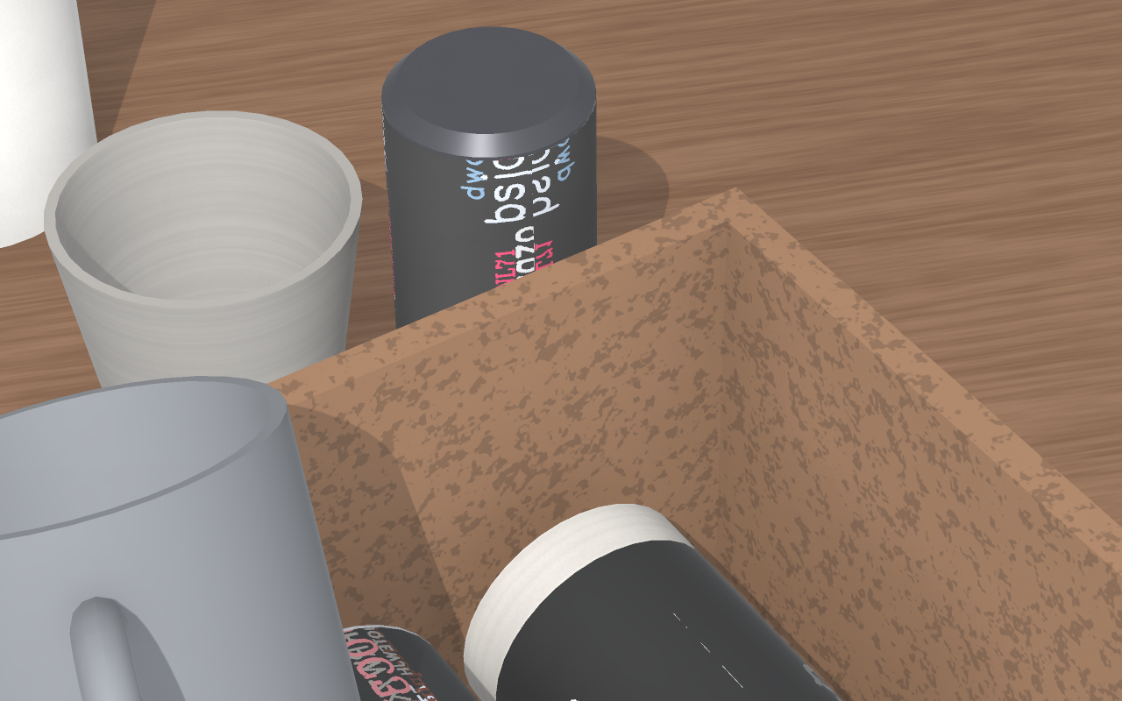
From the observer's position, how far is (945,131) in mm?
913

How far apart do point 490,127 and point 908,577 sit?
146 mm

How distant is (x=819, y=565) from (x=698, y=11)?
301 millimetres

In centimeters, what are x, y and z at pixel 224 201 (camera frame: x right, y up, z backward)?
(-9.3, 4.1, -79.7)

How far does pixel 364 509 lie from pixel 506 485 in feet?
0.134

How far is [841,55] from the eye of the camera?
94.5 centimetres

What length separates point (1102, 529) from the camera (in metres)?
0.609

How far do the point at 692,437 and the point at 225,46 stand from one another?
293 mm

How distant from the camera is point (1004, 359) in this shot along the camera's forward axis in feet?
2.728

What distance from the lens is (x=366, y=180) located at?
0.898m

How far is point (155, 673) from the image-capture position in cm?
52.3

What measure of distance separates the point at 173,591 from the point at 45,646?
0.97 inches

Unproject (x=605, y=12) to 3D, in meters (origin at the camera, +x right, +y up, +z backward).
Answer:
(0.015, 0.113, -0.965)

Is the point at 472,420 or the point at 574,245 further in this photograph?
the point at 574,245

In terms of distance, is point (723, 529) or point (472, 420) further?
point (723, 529)

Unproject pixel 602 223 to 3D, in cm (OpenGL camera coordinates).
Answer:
(1.3, 3.9, -88.1)

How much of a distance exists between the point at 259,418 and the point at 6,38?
296 millimetres

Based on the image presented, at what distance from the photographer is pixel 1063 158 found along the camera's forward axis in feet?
2.961

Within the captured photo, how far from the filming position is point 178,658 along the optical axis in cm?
52.4

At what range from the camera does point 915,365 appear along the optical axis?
0.649 meters
